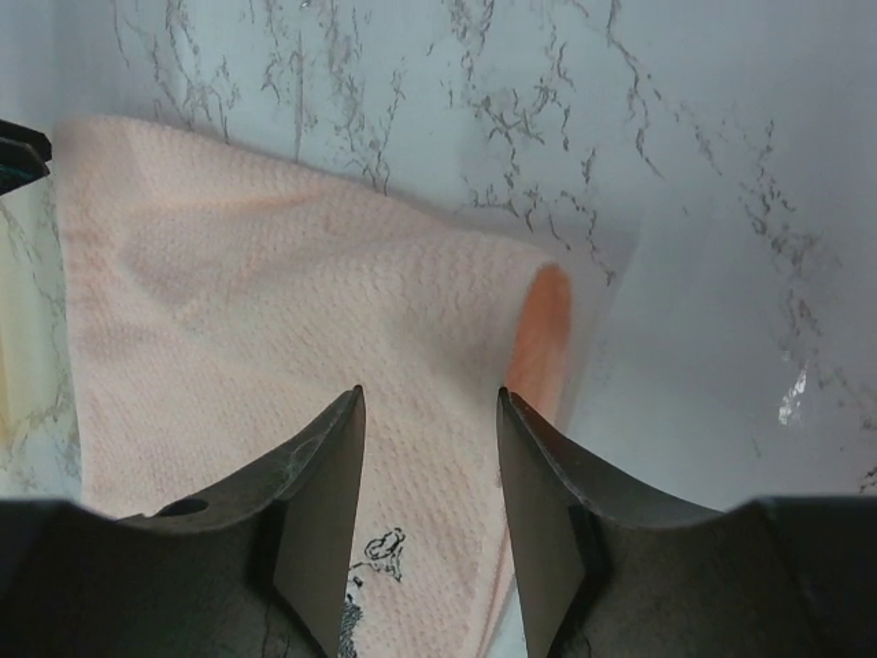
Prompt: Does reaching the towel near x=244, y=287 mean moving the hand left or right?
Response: left

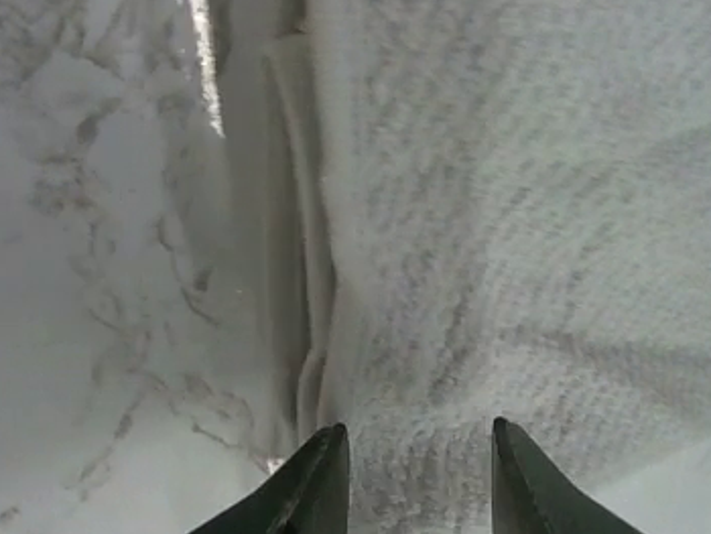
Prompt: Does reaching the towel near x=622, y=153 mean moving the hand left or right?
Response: right

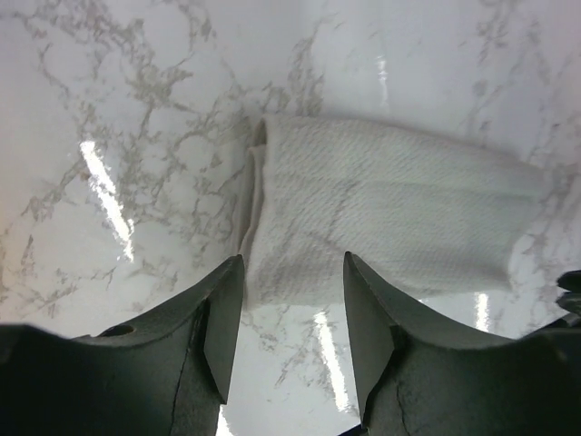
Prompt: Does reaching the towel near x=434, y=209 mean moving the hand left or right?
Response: right

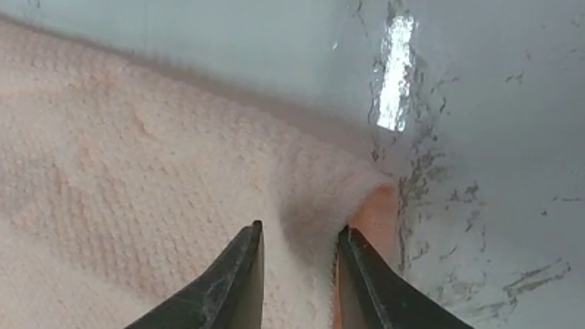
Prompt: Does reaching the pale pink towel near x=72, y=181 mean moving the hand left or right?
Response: left

